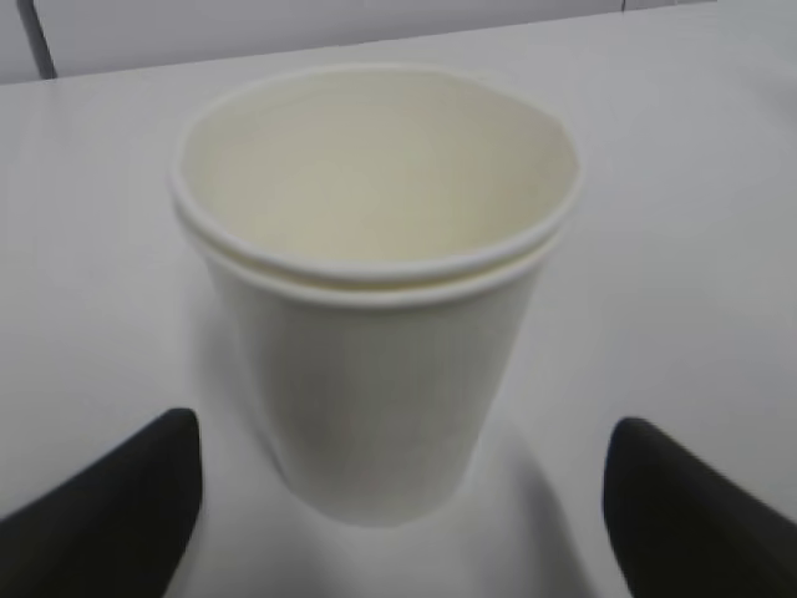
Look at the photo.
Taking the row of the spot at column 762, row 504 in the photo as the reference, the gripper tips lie above it.
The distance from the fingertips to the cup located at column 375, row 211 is 6.1 centimeters.
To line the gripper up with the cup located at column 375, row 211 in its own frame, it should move 0.8 centimeters left and 3.3 centimeters up.
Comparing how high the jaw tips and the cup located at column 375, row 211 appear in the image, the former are lower.
